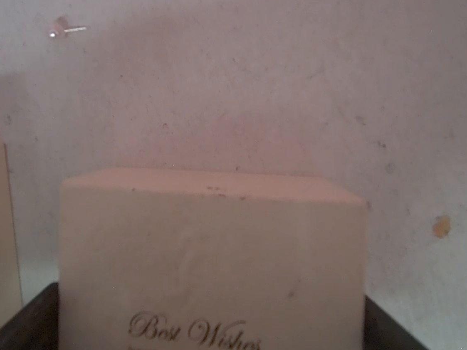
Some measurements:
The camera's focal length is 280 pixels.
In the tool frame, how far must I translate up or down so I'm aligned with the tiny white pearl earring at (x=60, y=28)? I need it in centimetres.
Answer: 7.4 cm up
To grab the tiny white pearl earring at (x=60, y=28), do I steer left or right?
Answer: left
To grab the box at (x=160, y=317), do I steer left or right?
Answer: left
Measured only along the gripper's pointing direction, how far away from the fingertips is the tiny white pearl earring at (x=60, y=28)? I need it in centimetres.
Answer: 6.9 cm
